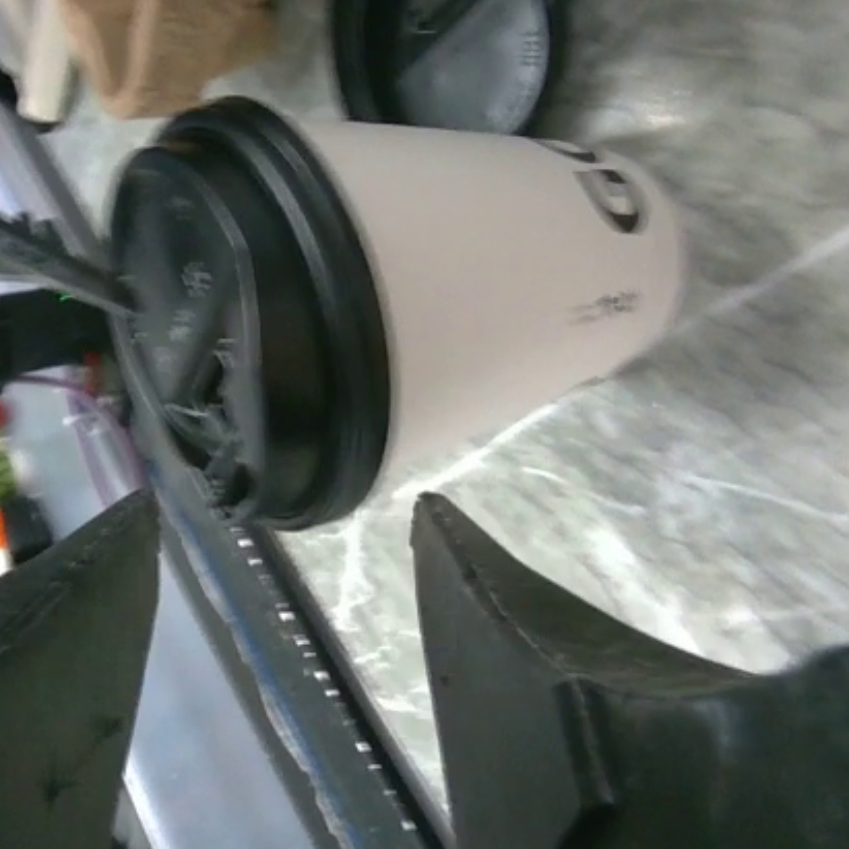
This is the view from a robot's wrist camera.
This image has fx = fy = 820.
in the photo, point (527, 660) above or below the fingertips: Below
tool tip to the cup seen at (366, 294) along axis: 0.021 meters
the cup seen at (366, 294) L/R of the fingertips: Right
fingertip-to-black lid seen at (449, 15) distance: 0.173 meters
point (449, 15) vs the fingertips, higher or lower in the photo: Higher
